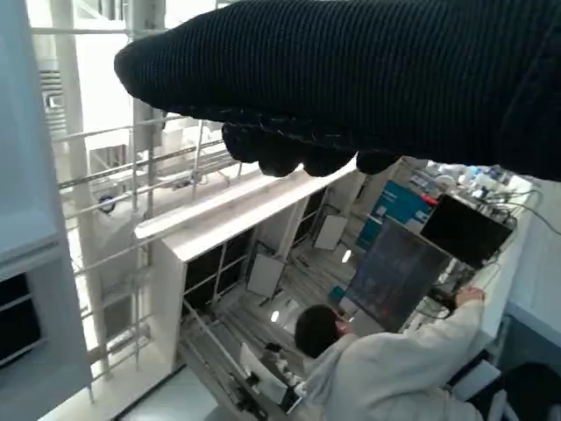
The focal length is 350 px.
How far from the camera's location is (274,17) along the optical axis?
65mm

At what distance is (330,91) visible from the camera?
0.212ft

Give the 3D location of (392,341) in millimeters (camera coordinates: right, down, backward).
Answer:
(294, 345, -916)

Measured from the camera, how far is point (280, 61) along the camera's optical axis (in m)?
0.066

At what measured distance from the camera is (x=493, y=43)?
0.168 feet

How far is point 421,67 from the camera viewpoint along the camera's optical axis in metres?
0.056

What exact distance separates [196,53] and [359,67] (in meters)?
0.035

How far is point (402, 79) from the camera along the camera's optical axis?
0.058m

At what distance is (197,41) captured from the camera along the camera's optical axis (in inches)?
2.88

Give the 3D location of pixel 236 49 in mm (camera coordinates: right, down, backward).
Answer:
(-9, -32, -70)

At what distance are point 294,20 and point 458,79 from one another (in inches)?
1.20

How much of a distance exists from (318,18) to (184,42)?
30 mm

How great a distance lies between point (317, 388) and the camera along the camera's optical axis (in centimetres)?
100.4

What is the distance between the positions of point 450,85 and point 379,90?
1.1 cm

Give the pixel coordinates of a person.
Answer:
(386,369)
